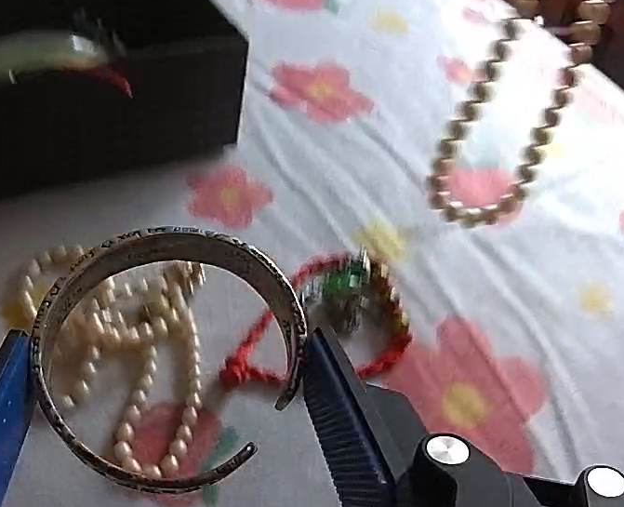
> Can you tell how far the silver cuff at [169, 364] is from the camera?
About 7 inches.
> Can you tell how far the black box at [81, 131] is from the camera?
About 8 inches.
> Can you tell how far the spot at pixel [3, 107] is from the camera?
About 7 inches.
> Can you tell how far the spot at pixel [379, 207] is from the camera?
About 10 inches.
